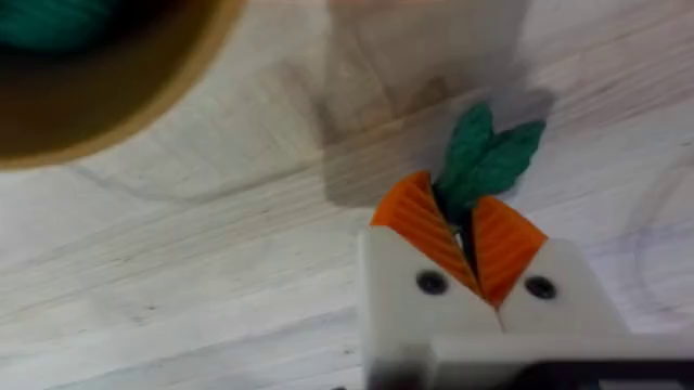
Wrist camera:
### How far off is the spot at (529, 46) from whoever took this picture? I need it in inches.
6.9 in.

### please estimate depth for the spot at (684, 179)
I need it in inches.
8.7 in.

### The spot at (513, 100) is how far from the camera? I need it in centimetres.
19.0 cm.

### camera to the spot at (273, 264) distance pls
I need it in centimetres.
25.3 cm.

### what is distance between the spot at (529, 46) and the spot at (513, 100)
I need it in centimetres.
2.5 cm.

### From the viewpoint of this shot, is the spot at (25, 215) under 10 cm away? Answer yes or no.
No.

